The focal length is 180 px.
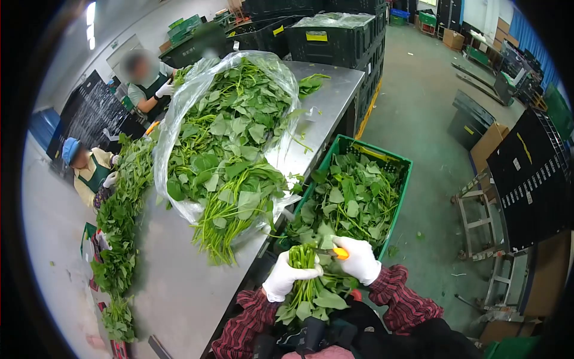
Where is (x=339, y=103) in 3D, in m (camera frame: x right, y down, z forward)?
(0.146, -0.340, 0.671)

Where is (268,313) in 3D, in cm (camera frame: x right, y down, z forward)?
(-6.9, 24.7, 30.0)

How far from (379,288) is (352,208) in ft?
1.31

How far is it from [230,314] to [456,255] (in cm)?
155.3

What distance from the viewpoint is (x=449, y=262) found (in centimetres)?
100.1

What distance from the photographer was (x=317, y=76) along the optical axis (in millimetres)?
768

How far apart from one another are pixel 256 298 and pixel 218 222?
0.22 metres

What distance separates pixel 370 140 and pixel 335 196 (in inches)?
41.10

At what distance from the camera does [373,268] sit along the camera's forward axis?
1.056 ft

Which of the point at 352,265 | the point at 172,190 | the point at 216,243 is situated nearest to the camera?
the point at 352,265

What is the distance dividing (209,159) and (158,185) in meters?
0.23

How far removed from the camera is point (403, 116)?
5.173 ft

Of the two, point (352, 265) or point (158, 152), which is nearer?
point (352, 265)

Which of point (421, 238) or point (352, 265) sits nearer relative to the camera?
point (352, 265)

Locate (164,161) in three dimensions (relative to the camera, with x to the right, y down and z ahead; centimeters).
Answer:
(-48.7, -9.5, 50.3)

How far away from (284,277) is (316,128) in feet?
1.64

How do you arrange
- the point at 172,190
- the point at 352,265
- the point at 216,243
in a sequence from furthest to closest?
the point at 172,190 > the point at 216,243 > the point at 352,265

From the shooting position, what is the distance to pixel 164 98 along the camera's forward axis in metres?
0.97

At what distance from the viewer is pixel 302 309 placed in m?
0.30

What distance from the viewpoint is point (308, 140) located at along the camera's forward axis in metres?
0.62

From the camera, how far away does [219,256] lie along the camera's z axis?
1.483 ft

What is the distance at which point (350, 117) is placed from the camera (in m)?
1.07

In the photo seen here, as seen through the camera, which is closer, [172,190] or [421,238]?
[172,190]
